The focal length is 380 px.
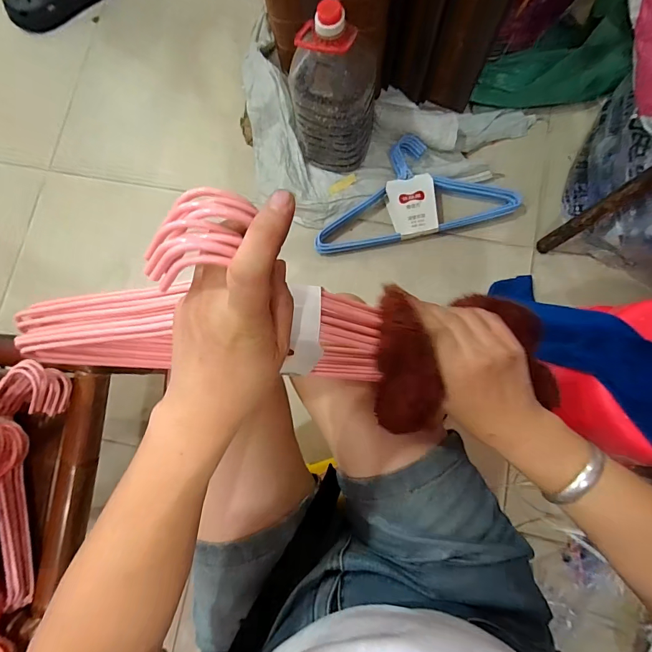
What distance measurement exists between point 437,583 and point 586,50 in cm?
104.2

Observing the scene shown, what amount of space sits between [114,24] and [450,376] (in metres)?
1.327

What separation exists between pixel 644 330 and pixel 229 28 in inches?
45.57

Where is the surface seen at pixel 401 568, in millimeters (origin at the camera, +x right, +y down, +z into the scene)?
(76, 242, 378)

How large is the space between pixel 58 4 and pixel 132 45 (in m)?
0.226

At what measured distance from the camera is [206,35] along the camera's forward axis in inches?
39.64

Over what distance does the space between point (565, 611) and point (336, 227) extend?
885 mm

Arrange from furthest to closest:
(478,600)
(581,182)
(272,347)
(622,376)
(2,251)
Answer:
(2,251) > (581,182) > (622,376) > (478,600) > (272,347)

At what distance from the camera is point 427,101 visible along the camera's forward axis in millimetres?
946

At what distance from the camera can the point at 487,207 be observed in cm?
85.2

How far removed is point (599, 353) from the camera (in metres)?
0.593

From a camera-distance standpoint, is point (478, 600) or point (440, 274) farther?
point (440, 274)

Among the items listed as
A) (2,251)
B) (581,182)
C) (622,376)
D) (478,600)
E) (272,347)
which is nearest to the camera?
(272,347)

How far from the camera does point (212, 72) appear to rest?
1.011 m

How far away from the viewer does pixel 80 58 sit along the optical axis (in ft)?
3.420

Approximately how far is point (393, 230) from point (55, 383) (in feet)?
2.289

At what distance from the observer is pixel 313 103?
734 millimetres

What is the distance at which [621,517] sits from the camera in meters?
0.279

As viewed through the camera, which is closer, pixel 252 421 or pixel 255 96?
pixel 252 421

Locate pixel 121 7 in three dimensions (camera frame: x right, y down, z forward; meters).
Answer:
(-0.561, -0.872, 1.038)

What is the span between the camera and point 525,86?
83.2cm

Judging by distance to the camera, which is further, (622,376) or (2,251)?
(2,251)

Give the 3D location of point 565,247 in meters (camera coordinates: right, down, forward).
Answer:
(0.541, -0.177, 0.855)
